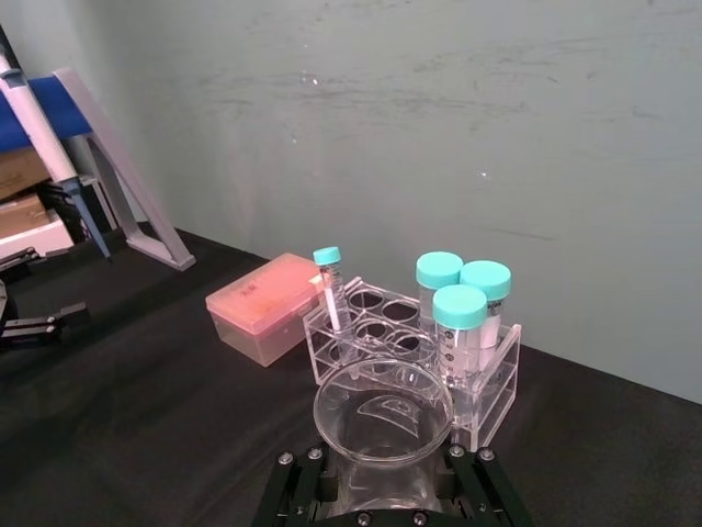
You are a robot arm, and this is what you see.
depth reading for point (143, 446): 358mm
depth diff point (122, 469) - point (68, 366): -118mm
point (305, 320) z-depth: 359mm
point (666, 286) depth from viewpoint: 559mm
